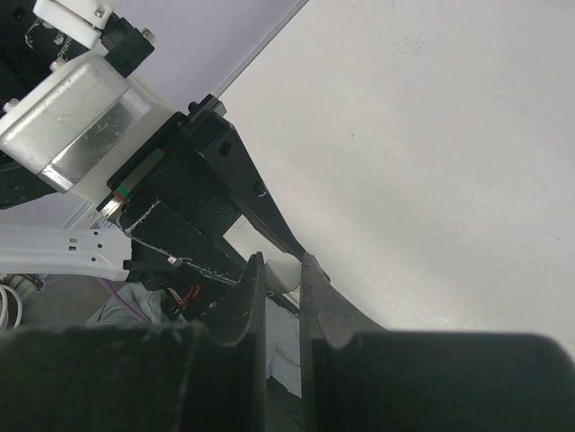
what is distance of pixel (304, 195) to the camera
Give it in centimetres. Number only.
58
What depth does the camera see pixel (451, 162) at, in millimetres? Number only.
513
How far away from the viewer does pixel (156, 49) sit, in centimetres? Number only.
65
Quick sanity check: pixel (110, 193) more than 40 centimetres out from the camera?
No.
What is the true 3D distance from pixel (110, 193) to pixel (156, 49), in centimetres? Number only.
59
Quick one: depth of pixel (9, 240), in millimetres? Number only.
385
